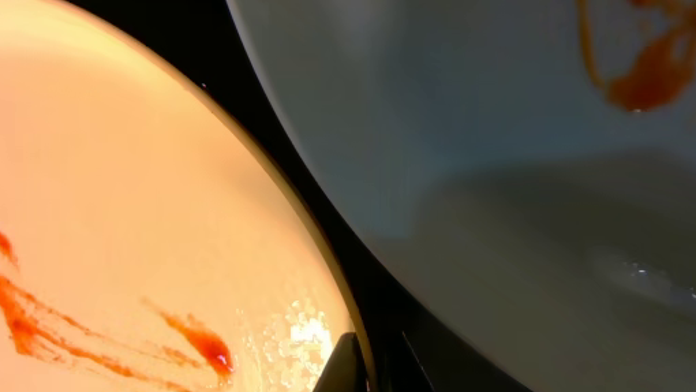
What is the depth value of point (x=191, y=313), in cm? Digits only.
11.2

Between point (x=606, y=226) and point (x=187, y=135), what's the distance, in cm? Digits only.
8.8

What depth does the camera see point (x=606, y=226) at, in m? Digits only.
0.081

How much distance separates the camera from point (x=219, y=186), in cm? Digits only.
10.0

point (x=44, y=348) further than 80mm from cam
yes

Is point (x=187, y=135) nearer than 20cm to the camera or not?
yes

